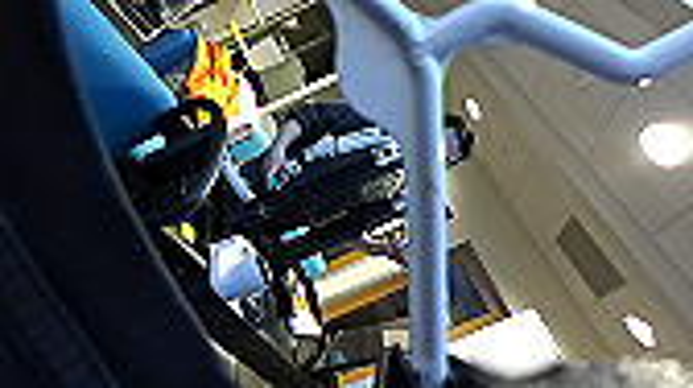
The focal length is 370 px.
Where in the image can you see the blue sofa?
(101,68)

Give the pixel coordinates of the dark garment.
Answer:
(63, 266)

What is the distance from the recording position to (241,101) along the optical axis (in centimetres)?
206.3

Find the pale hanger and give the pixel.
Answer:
(422, 208)
